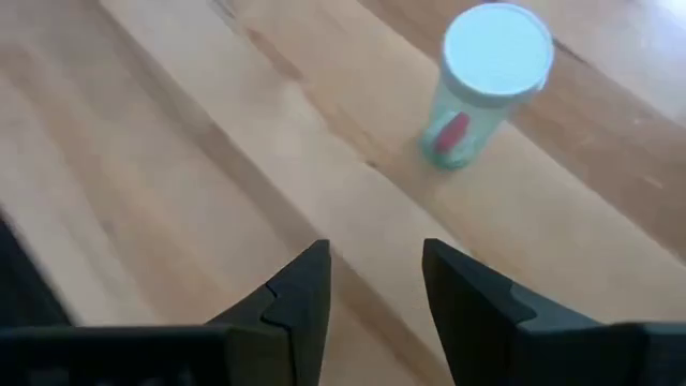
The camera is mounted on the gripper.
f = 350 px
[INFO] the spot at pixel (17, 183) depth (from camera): 156 millimetres.
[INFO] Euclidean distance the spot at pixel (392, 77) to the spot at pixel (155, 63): 113 millimetres.
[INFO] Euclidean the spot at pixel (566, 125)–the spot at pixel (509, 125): 23 millimetres.
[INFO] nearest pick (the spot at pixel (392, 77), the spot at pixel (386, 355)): The spot at pixel (386, 355).
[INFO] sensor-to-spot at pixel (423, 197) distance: 143 millimetres.
